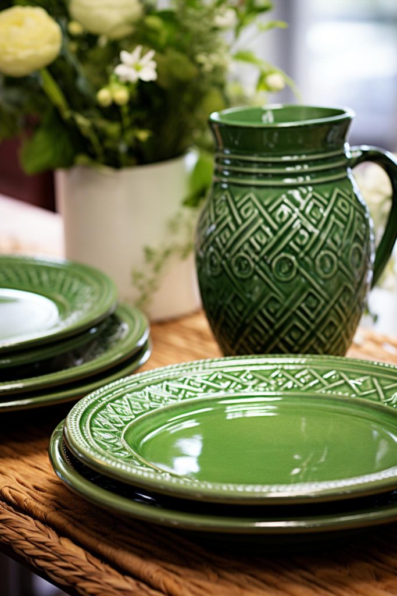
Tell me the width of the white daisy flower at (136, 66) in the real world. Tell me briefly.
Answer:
Roughly 0.04 metres.
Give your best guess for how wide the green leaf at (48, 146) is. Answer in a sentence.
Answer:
It's about 0.05 metres across.
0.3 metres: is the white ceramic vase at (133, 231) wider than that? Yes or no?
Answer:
no
